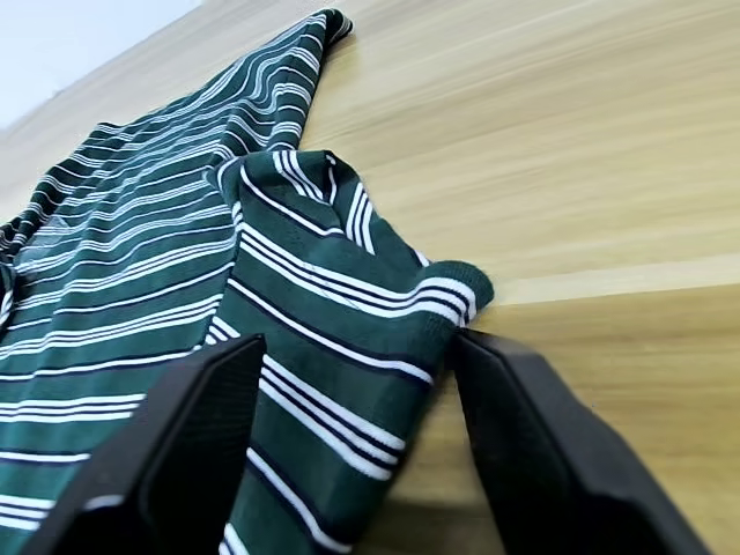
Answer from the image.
**Question:** Less than 5.3cm between the lens and the spot at pixel [601, 382]?
1: Yes
2: No
**Answer:** 2

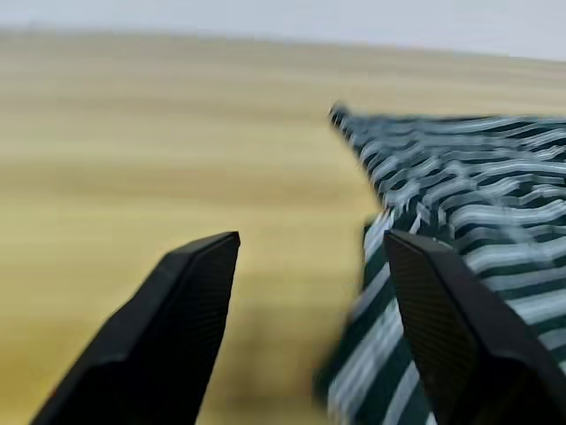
**Question:** Less than 3cm between the lens and the spot at pixel [196, 261]?
1: No
2: Yes
**Answer:** 1

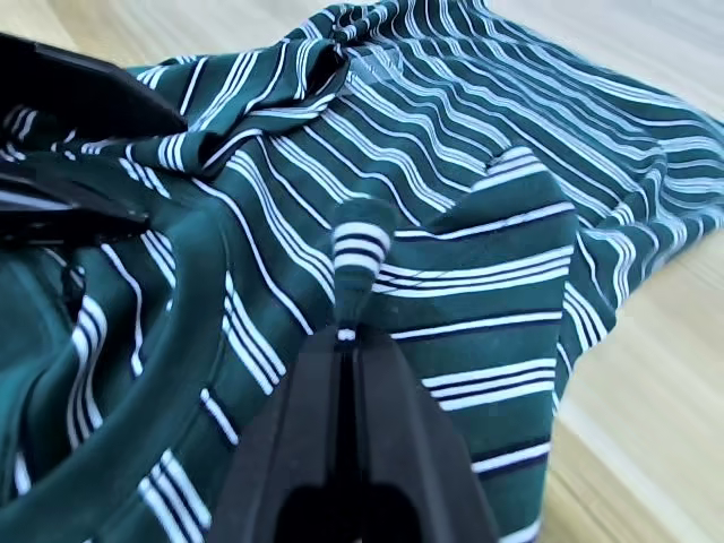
**Question:** Less than 21cm between the lens and the spot at pixel [674, 438]?
1: Yes
2: No
**Answer:** 1

